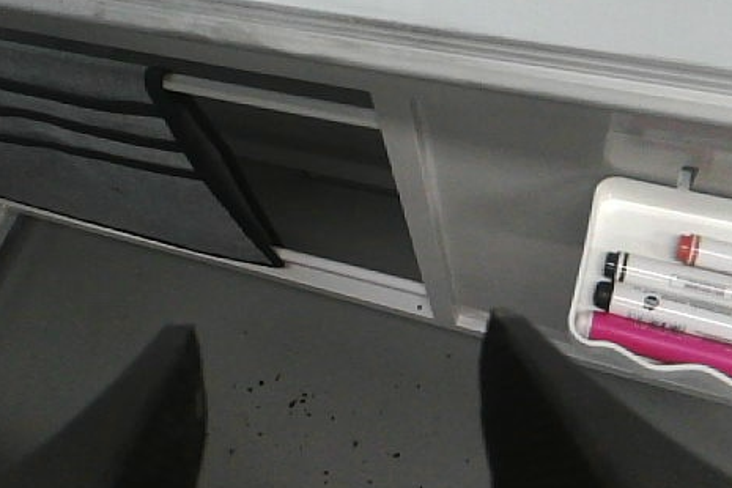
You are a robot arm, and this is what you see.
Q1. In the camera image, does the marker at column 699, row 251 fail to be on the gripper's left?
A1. Yes.

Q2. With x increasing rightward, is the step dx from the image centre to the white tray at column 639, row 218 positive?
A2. Yes.

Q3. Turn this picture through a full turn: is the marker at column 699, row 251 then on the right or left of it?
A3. Right.

